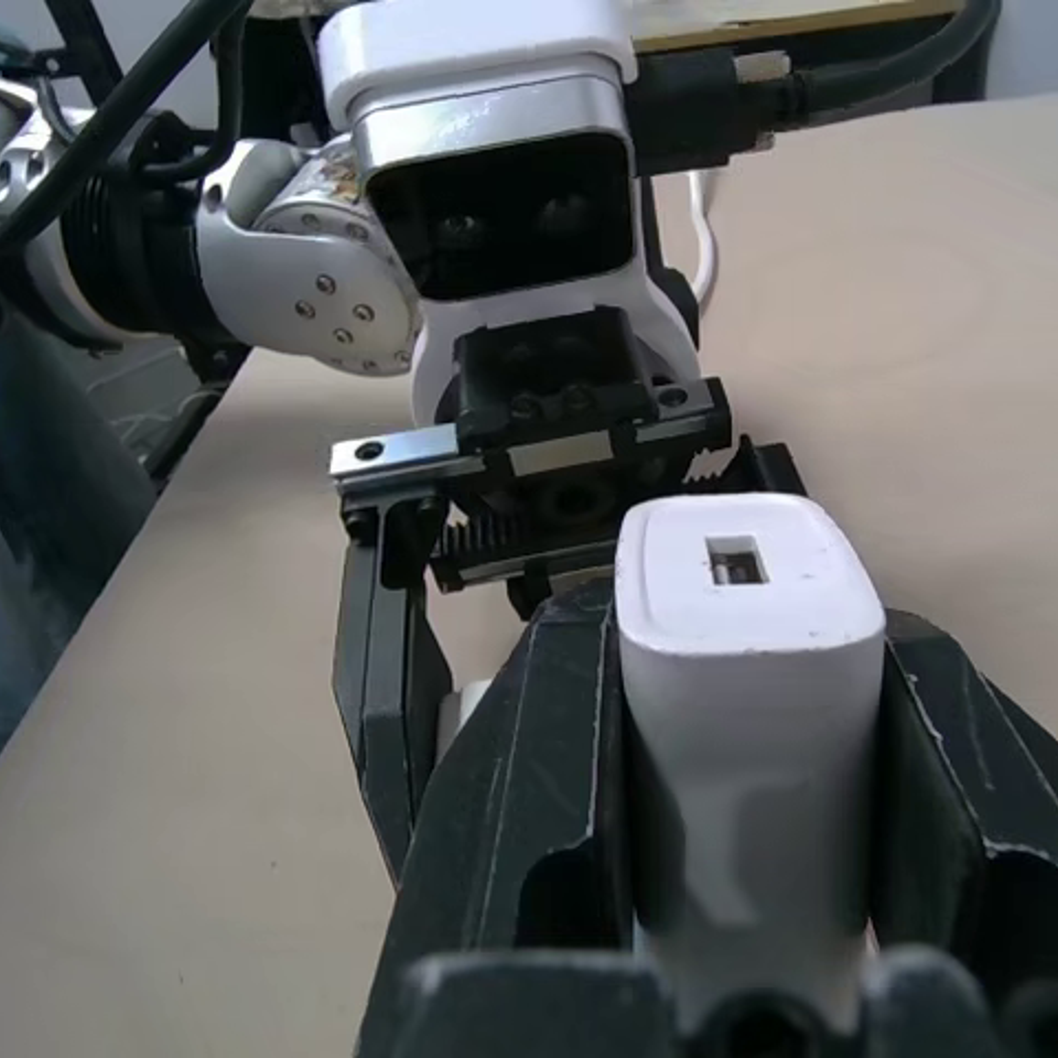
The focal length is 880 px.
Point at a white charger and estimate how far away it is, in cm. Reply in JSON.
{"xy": [748, 607], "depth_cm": 7.1}
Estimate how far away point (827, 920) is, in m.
0.075
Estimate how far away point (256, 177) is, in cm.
24.8
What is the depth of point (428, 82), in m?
0.122
